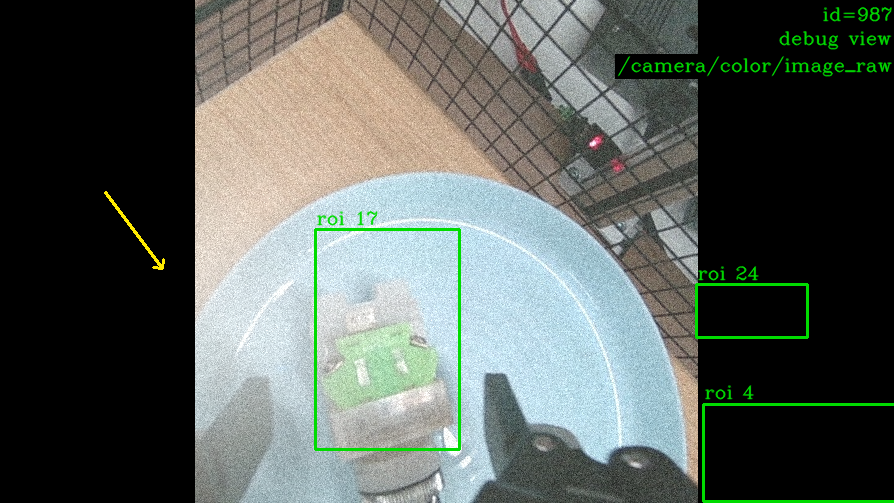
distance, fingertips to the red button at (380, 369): 0.025 m.
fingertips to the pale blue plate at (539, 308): 0.074 m.
